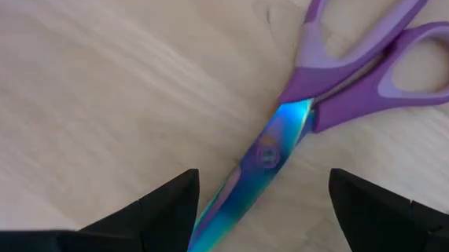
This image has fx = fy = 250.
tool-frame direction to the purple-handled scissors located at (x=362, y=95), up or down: Up.
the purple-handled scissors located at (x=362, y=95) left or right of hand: Right.
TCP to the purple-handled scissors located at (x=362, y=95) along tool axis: 10 millimeters.
